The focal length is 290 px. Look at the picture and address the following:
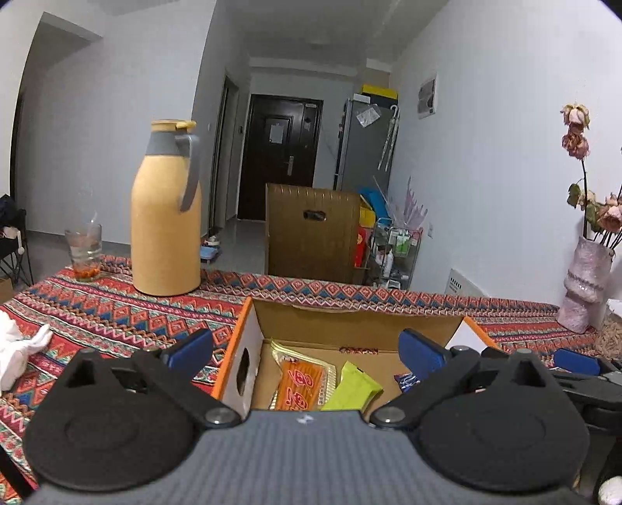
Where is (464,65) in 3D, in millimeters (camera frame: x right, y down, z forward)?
(987, -1217, 1317)

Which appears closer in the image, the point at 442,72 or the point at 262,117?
the point at 442,72

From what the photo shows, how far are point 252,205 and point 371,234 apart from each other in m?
2.97

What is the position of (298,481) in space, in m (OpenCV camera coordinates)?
(-0.001, 0.039, 0.040)

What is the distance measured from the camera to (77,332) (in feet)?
1.05

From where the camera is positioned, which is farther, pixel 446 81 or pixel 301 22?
pixel 301 22

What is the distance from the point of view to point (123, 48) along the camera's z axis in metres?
1.93

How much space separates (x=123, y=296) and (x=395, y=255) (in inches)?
69.89

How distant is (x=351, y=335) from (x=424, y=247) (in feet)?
5.64

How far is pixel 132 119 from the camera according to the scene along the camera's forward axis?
221.5 cm

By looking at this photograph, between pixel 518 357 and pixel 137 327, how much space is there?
1.460ft

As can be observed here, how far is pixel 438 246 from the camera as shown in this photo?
5.614 ft

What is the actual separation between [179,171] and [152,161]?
0.06 metres

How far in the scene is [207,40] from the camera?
2.04m

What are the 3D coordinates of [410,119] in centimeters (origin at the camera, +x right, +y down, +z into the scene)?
(95.1, -128.0, 232.0)

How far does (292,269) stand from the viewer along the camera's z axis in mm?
1135

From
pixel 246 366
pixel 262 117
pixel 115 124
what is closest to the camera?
pixel 246 366

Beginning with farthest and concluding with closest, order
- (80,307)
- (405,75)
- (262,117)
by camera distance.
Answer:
(262,117) → (405,75) → (80,307)

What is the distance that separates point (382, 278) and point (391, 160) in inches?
56.09

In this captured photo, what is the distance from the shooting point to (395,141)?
2.75m

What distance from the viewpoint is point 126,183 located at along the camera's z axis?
95.23 inches

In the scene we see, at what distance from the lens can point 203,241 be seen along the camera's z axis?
2.85 m

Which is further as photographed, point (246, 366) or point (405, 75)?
point (405, 75)
